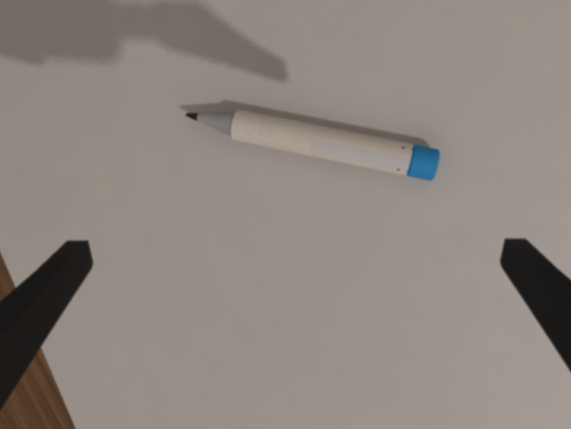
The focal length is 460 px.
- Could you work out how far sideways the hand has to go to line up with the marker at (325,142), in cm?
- right: 1.5 centimetres
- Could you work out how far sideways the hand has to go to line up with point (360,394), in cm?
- right: 3.5 centimetres
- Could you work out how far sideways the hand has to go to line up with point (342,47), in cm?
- right: 2.4 centimetres
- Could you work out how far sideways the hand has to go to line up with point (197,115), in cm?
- left: 5.1 centimetres
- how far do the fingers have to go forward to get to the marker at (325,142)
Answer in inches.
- 4.2 inches
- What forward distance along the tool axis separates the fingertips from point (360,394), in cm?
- 7.3 centimetres
